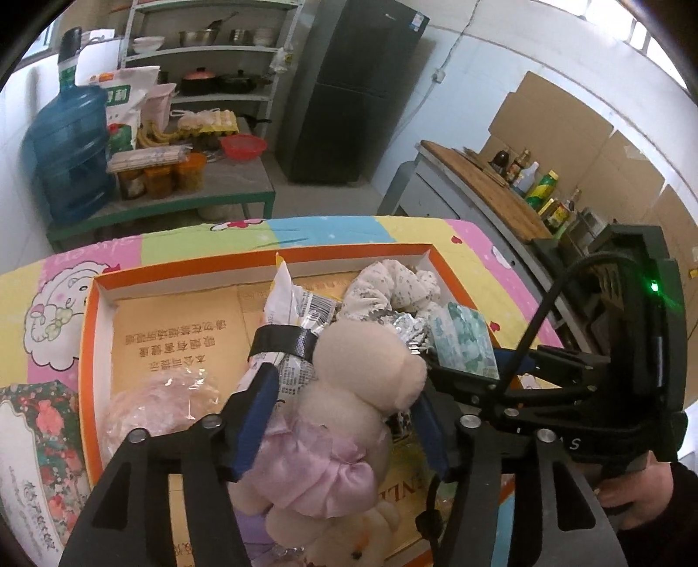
the surface at (126,279) ↔ the surface at (235,273) distance: 8.4 centimetres.
distance from camera to the surface at (235,273): 18.5 centimetres.
the surface at (263,230) z-depth: 24.7 centimetres.
camera range to the surface at (126,279): 14.0 centimetres.
